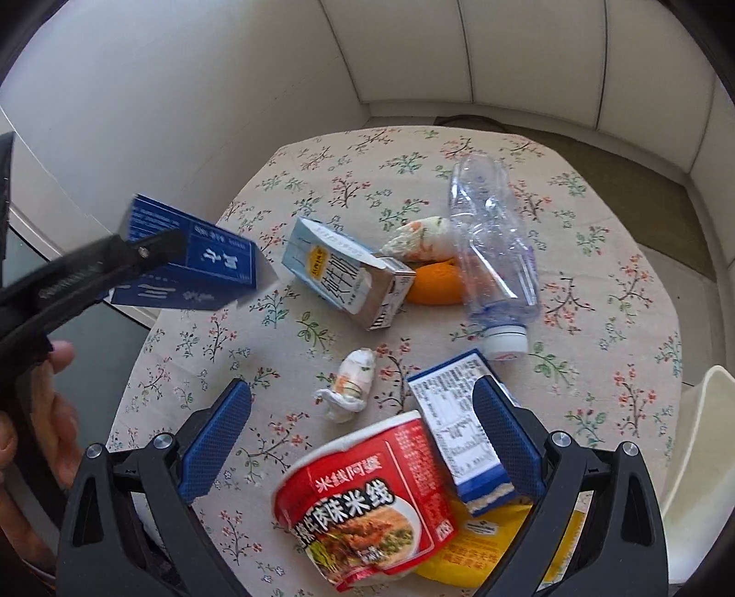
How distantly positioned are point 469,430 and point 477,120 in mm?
948

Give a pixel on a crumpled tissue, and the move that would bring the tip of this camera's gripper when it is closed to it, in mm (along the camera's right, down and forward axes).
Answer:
[352, 381], offset (-8, 16, 59)

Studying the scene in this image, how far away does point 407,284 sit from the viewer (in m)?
0.21

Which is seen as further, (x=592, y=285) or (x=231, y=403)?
(x=592, y=285)

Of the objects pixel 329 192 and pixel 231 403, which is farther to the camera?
pixel 329 192

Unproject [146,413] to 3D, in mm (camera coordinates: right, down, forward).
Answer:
(-274, 140, 263)

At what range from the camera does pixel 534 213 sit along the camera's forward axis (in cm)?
23.5

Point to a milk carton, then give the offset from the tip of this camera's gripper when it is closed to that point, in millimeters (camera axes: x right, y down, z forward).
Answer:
(349, 276), offset (-10, -58, 86)

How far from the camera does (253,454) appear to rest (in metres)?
0.21

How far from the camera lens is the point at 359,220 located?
28.5cm

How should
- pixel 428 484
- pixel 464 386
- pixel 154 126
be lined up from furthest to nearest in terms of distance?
pixel 154 126 → pixel 464 386 → pixel 428 484

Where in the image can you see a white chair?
(703, 459)

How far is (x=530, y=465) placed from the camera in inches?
2.37

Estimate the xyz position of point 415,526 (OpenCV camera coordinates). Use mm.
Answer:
(28, 116, 112)

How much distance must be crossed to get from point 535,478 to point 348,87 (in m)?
1.04

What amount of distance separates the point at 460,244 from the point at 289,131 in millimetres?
639

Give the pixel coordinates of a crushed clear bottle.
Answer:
(496, 257)

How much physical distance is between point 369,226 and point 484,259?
0.13 metres

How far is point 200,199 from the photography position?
1.566 ft

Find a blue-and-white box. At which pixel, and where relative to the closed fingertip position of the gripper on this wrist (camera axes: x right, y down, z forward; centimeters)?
(460,432), offset (5.7, 3.9, 1.8)

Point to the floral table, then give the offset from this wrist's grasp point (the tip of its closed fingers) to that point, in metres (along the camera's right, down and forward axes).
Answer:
[597, 322], offset (0.197, -0.021, 0.047)

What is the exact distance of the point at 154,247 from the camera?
0.11 metres

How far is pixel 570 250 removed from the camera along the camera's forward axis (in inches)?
8.27
